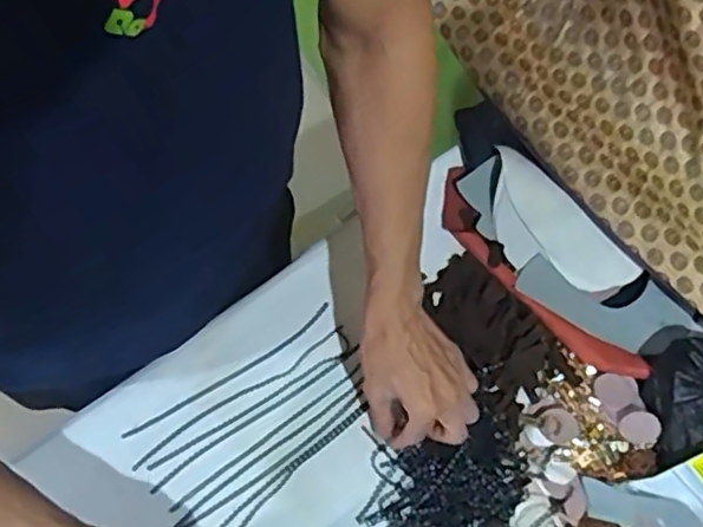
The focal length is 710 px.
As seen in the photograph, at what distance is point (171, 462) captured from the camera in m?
0.657

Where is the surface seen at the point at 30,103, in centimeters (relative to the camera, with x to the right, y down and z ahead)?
(-13.2, -6.6, 28.4)

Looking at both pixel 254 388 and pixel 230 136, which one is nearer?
pixel 230 136

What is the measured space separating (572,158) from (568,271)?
11.2cm

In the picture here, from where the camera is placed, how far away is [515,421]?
0.689 metres

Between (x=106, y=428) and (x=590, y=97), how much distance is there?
580 millimetres

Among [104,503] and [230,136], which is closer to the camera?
[230,136]

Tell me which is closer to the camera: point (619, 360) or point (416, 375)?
point (416, 375)

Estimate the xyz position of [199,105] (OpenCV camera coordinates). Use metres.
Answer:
(-0.075, -0.078, 0.344)

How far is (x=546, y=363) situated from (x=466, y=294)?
0.105m

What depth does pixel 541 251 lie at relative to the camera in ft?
2.369

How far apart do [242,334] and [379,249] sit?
0.221 meters

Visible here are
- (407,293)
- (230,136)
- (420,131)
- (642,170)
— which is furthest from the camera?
(642,170)

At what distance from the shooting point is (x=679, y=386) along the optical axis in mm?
642

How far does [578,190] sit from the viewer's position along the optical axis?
2.314 feet

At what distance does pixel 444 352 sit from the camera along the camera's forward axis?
23.95 inches

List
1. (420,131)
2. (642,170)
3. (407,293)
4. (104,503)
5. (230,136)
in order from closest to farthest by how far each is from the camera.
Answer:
(230,136)
(420,131)
(407,293)
(104,503)
(642,170)

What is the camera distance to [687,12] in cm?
63.9

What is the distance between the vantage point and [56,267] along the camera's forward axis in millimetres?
396

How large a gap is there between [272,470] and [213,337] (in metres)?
0.140

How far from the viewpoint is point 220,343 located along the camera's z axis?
69.1cm

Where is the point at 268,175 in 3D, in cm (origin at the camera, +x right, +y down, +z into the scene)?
(-5.4, -5.8, 46.0)

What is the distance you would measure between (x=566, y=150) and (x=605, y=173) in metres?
0.043
